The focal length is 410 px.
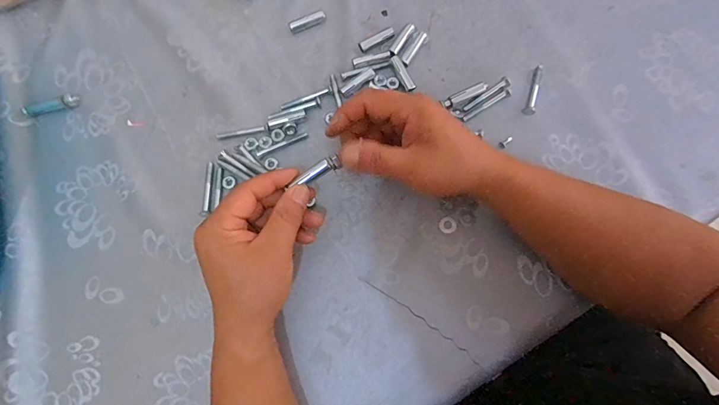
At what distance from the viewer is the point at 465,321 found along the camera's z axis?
0.385 meters

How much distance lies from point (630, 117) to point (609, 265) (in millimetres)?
178

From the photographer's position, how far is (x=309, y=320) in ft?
1.268

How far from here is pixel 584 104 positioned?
42.8 cm

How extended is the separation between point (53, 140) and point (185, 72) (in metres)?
0.152

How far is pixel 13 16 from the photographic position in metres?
0.458

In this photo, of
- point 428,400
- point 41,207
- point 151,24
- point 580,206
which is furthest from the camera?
point 151,24

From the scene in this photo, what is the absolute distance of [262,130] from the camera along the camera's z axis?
420 millimetres

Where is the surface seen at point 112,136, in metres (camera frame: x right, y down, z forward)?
(-0.256, -0.068, 0.428)

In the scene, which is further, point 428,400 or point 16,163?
point 16,163

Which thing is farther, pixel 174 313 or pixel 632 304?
pixel 174 313

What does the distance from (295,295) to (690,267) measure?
32.4 cm

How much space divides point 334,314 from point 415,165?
0.165 m

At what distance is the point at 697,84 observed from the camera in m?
0.431

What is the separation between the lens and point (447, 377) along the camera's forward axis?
374 mm

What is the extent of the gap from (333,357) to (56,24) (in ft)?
1.534

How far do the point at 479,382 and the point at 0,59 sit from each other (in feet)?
1.940

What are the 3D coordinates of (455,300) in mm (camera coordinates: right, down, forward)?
(90, 92, 389)

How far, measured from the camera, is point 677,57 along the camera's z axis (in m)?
0.437

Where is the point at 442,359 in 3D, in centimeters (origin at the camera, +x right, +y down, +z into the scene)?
(7.6, 14.3, 37.7)

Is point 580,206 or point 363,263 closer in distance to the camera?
point 580,206

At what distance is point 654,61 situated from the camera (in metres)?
0.437

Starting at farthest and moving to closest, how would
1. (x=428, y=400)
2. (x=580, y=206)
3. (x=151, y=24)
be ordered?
(x=151, y=24), (x=428, y=400), (x=580, y=206)
